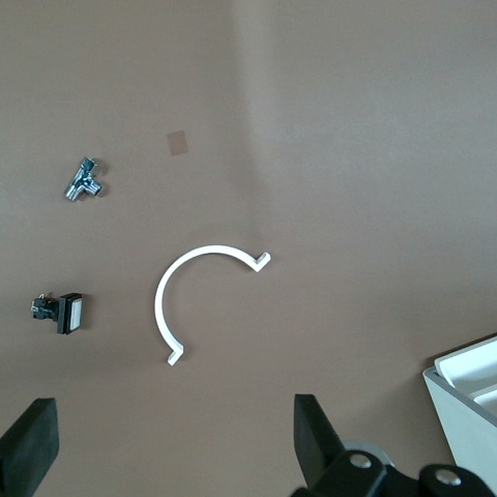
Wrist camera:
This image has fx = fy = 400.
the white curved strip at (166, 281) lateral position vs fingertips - left 4.0 cm
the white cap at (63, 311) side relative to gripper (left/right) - left
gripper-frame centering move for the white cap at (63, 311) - left 17.3 cm and down 4.5 cm
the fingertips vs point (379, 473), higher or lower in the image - higher
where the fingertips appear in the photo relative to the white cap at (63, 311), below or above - below
